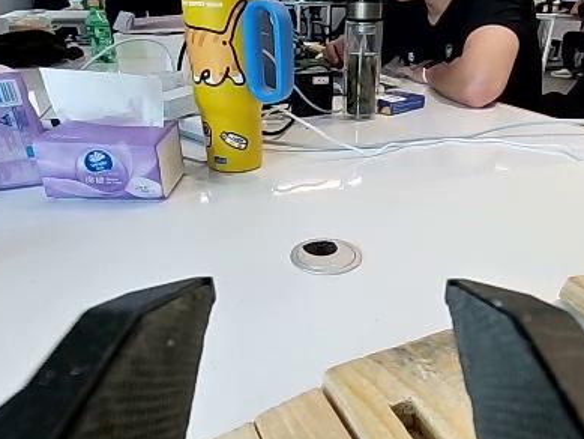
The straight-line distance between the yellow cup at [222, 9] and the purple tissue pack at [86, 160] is 0.202m.
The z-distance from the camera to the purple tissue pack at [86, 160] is 0.444m.
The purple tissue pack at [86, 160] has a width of 0.073m.
